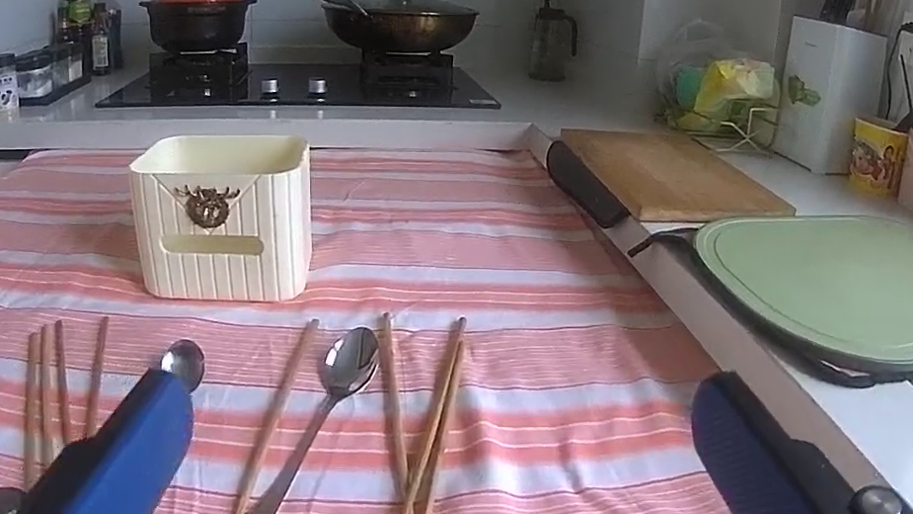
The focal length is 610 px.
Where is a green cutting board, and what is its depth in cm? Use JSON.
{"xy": [864, 293], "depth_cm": 45.5}
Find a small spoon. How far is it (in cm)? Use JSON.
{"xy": [348, 364], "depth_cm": 44.7}
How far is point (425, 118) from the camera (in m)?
1.010
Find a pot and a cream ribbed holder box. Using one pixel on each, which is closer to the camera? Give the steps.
Pot: at (398, 20), depth ≈ 110.2 cm
Cream ribbed holder box: at (222, 208), depth ≈ 50.5 cm
Depths: 50.5 < 110.2
Closer: cream ribbed holder box
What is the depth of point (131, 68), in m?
1.335
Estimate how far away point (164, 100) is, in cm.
104.4
